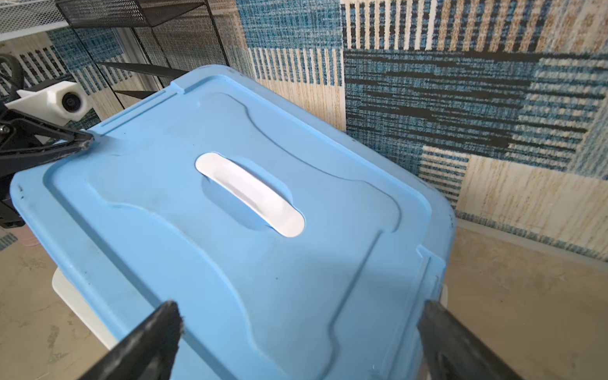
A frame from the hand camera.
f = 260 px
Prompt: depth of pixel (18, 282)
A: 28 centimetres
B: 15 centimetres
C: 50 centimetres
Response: C

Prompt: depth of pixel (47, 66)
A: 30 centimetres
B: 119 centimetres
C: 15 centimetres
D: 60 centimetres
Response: D

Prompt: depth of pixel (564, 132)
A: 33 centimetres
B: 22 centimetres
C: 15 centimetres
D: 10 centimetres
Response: A

